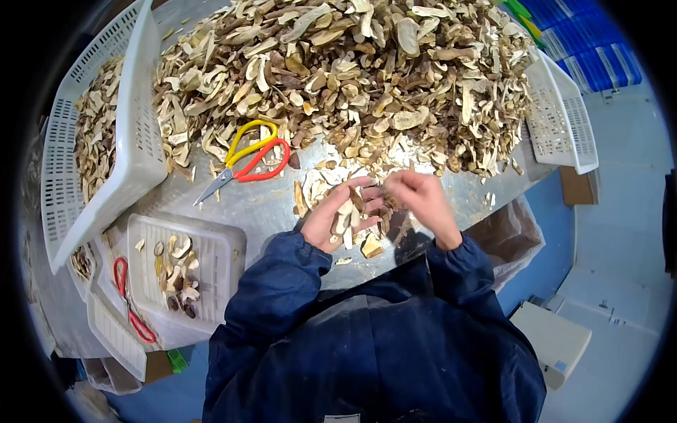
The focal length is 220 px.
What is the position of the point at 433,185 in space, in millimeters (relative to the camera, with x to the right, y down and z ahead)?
(118, -55, 286)

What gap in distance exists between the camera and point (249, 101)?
0.880 feet

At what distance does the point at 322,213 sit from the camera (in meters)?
0.311

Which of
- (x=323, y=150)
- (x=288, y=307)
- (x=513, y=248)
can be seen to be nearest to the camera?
(x=288, y=307)

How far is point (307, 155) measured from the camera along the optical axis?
364mm

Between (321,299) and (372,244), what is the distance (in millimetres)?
143

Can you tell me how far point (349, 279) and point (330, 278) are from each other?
0.036 metres

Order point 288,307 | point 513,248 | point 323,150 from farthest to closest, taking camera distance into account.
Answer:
point 513,248 > point 323,150 > point 288,307

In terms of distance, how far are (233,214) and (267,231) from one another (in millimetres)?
70

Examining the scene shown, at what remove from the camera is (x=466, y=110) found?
0.303 meters

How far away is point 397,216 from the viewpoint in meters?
0.406

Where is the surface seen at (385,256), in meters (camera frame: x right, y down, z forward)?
(0.069, 0.062, 0.411)

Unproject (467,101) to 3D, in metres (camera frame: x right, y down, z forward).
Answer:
(0.207, -0.217, 0.299)

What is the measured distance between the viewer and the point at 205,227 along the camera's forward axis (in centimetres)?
33.3

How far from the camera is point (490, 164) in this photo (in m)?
0.431

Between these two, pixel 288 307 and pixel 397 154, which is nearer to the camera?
pixel 288 307

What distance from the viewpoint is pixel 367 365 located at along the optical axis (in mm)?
192

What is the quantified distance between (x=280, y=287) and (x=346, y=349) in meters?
0.141

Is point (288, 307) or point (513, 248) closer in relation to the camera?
point (288, 307)

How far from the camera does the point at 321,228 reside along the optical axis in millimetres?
315

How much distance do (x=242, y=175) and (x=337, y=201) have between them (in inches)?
6.98

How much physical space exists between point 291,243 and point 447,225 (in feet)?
0.734
